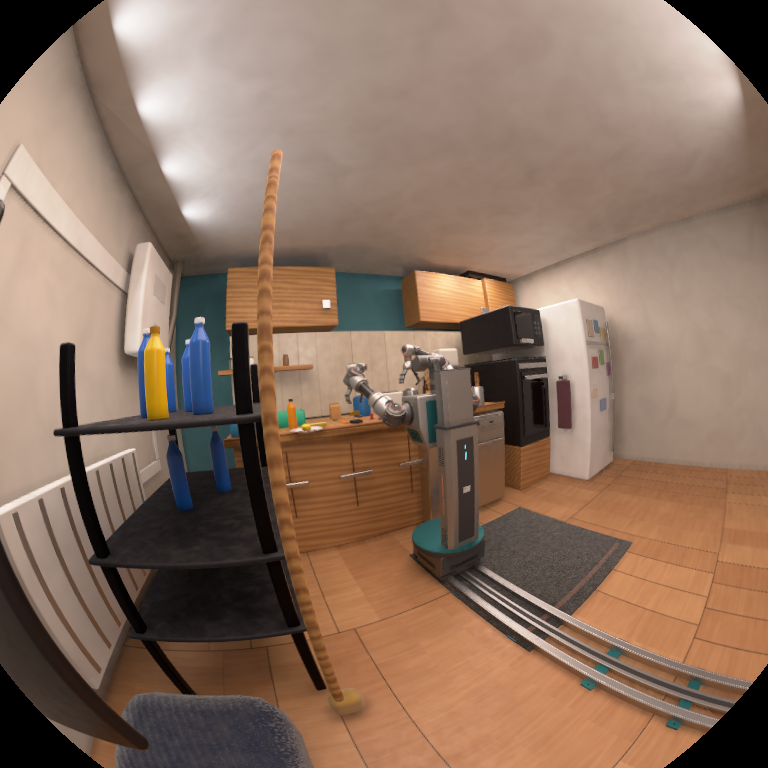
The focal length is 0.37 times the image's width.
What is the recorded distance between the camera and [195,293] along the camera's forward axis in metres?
2.725

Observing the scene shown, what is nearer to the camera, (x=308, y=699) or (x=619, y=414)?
(x=308, y=699)

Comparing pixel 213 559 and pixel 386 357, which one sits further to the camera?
pixel 386 357

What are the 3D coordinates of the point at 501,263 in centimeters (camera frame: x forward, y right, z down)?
(340.3, 158.2, -162.3)

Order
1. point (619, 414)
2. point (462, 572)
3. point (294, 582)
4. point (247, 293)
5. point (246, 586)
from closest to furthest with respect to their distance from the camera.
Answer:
point (294, 582)
point (246, 586)
point (462, 572)
point (247, 293)
point (619, 414)

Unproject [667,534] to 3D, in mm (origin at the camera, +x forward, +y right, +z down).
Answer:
(1036, 1893, 1005)

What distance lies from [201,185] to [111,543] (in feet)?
6.919

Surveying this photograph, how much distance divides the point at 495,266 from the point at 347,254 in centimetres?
202.7

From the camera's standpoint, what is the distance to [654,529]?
1.157 metres

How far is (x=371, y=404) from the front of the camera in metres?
1.514

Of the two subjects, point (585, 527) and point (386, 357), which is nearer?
point (585, 527)

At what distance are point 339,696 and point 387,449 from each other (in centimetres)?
163.4

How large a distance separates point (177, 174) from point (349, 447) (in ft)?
7.426

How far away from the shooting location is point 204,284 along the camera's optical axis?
276.9 centimetres

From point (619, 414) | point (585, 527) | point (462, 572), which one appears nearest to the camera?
point (462, 572)

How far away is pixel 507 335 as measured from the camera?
254.6 cm

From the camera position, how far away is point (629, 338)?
8.041 feet

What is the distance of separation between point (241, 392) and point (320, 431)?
3.976ft

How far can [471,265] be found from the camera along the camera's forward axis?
349.2cm

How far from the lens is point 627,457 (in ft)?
8.252

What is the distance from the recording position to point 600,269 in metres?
2.655

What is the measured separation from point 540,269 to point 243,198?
384.4 cm

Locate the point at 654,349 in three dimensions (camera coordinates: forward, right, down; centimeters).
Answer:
(215.9, 300.7, -38.4)
